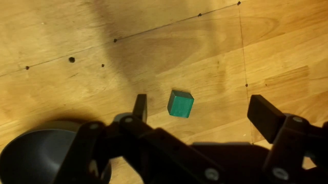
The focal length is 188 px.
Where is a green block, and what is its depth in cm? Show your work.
Position in the image: (181, 105)
Edge pixels: (177, 116), (183, 91)
Size in the image = √((183 − 177)² + (116 − 91)²) = 26 px
Physical size ≈ 4.9 cm
Depth = focal length × physical size / size in the image = 188 × 4.9 / 26 = 35.4 cm
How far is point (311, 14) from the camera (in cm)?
34.1
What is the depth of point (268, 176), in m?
0.069
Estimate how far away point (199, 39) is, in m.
0.330
